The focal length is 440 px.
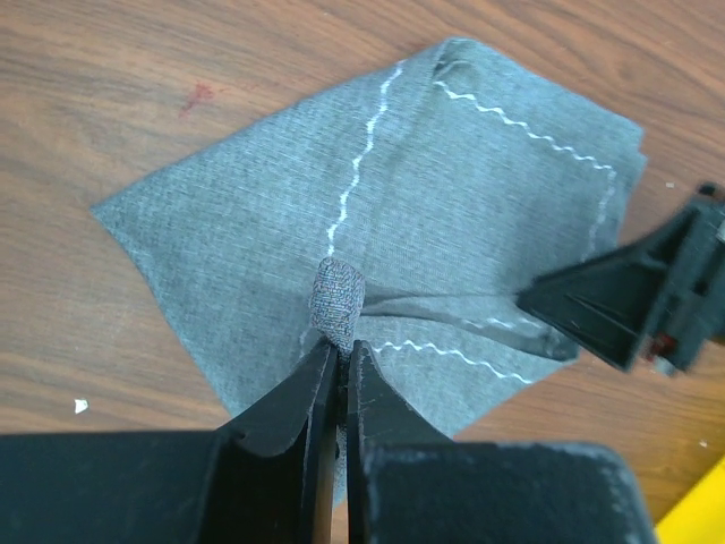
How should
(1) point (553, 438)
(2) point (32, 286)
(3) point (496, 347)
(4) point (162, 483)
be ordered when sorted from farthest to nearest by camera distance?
(1) point (553, 438)
(3) point (496, 347)
(2) point (32, 286)
(4) point (162, 483)

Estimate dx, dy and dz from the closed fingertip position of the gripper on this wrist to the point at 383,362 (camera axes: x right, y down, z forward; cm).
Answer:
(1.7, 3.3, 14.5)

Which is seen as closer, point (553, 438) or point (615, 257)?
point (615, 257)

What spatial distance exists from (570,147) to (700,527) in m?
0.343

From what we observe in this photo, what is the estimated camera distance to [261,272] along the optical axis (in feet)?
0.857

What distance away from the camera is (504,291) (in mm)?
319

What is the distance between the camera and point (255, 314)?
262mm

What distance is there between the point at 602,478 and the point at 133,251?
0.255m

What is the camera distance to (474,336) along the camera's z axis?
1.026 feet

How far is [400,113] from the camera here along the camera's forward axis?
0.256 m

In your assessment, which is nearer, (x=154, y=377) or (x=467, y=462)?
(x=467, y=462)

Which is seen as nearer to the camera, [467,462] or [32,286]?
[467,462]

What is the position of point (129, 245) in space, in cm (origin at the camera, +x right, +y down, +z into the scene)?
(-13.1, -1.7, 23.9)

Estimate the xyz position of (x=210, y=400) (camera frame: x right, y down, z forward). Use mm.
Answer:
(-100, 78, 274)

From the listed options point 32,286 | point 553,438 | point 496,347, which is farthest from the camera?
point 553,438

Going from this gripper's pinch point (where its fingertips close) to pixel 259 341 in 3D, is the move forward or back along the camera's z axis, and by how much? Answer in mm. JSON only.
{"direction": "forward", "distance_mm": 115}

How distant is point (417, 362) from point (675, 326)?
15.0 centimetres

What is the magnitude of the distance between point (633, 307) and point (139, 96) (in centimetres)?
29.8

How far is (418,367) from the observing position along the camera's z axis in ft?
0.989

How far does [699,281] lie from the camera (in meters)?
0.224

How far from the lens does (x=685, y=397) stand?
1.279 ft

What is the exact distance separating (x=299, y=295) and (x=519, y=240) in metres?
0.161

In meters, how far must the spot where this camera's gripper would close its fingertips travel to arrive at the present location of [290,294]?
0.127

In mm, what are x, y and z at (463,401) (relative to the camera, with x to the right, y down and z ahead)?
(67, 90, 313)

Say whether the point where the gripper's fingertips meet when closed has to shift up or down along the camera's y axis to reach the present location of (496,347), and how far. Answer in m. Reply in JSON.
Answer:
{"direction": "down", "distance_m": 0.027}

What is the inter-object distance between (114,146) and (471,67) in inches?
8.59

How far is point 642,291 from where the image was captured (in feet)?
0.795
